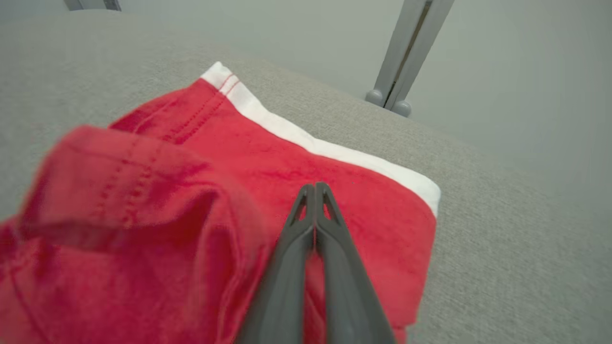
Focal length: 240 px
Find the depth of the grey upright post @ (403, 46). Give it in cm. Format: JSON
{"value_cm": 46.0}
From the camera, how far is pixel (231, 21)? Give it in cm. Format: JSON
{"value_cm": 60.7}
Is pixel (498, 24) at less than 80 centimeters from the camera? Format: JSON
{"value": true}
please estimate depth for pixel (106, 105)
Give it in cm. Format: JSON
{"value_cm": 20.5}
